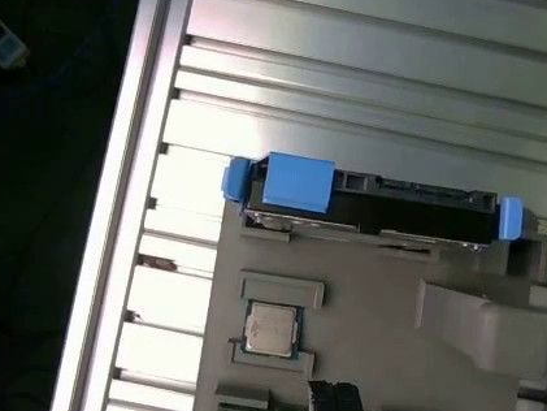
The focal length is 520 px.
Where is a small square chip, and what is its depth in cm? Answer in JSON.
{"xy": [272, 332], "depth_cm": 33.8}
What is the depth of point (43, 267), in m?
1.12
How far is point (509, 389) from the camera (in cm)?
35.0
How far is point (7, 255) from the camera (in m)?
1.12
